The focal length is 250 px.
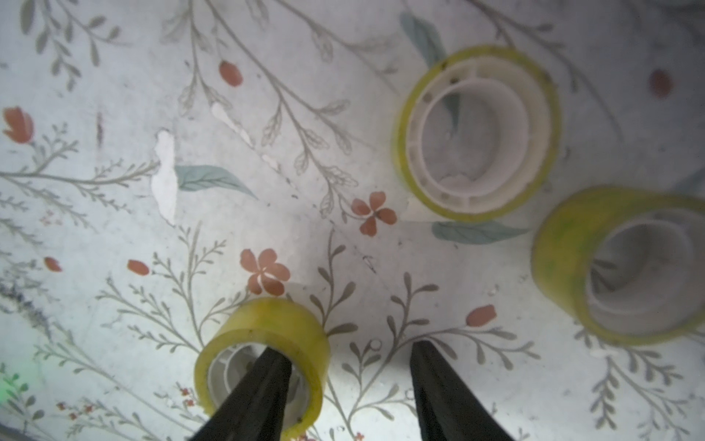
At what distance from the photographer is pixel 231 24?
0.255ft

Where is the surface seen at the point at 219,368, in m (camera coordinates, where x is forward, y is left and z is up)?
(0.089, 0.047, -0.051)

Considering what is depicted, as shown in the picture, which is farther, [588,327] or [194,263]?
[194,263]

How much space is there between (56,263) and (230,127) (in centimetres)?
9.2

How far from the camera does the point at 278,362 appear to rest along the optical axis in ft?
0.276

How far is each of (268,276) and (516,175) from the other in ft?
0.286

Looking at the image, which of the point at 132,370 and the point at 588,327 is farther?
the point at 132,370

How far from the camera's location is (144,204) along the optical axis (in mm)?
92

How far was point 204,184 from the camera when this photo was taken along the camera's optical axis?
89 millimetres

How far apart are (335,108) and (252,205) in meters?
0.043

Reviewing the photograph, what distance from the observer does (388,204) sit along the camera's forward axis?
0.086 metres

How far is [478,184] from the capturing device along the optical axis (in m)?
0.078

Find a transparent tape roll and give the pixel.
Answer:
(267, 324)

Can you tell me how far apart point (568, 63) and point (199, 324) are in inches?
6.11

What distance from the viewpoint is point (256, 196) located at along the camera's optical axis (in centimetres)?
8.9

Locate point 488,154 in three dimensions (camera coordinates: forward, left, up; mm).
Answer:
(80, -45, 19)

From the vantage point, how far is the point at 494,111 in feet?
0.252
